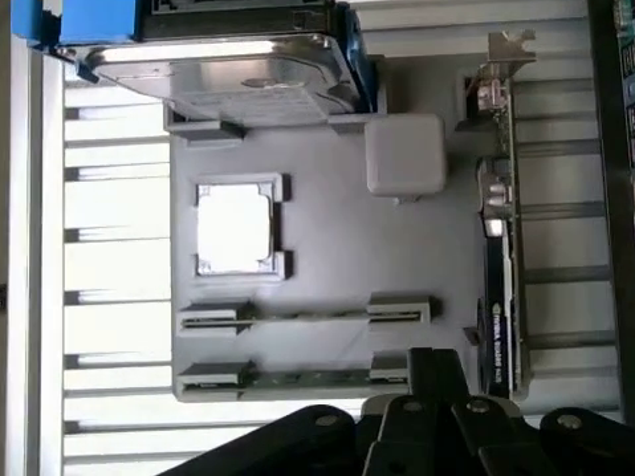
Query: As the frame is displayed, does the processor chip sit down or up from the ram?
Result: up
Query: Would the grey block located at (406, 154) turn out too wide for fingers spreading to 3 inches? Answer yes or no.
Result: no
Query: For a robot that picked up the processor chip, which way would it carry it to reach the grey block located at (406, 154), left or right in the frame?
Result: right
Query: The grey block located at (406, 154) stays where it is. Does the ram need to be moved left or right to reach it?
Result: right
Query: With respect to the camera, is the ram moved farther or closer when it's brought to the grey block located at (406, 154)?
Result: closer
Query: On the screen, to get to the processor chip, which vertical direction does the grey block located at (406, 154) need to take?
Result: down
